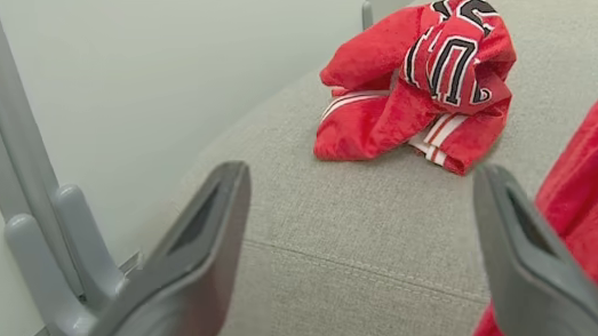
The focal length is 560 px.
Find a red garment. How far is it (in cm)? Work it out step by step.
Position in the image: (417, 70)
Opposite edges: (323, 68), (506, 88)
Apparent size = sqrt((506 - 323)**2 + (88 - 68)**2) = 184 px
Physical size ~ 14.8 cm
Depth = focal length * physical size / apparent size = 560 * 14.8 / 184 = 45.0 cm
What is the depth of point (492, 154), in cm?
43.3
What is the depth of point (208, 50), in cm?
87.2
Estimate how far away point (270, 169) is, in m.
0.46
